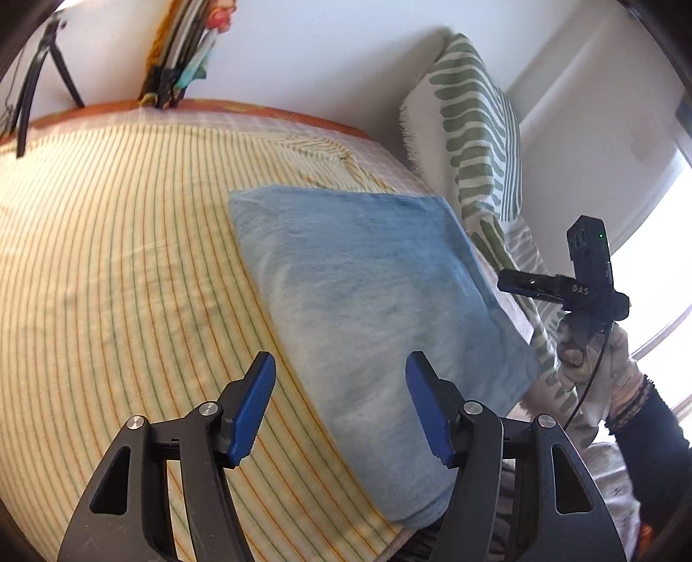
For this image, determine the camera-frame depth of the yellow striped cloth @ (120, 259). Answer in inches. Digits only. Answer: 5.4
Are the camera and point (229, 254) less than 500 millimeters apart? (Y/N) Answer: Y
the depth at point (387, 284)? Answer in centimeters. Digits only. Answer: 20.3
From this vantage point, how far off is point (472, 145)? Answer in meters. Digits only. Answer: 0.496
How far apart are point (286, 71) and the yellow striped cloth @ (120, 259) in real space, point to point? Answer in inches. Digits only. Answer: 19.2
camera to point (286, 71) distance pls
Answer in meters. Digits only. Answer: 0.394
